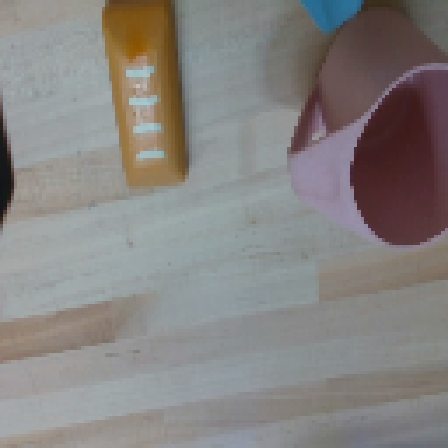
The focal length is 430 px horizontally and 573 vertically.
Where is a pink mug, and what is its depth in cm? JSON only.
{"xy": [379, 155], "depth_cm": 31.6}
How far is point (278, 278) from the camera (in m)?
0.37
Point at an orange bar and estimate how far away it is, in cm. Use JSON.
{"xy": [145, 92], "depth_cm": 28.6}
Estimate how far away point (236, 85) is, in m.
0.31
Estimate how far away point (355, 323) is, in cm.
39.4
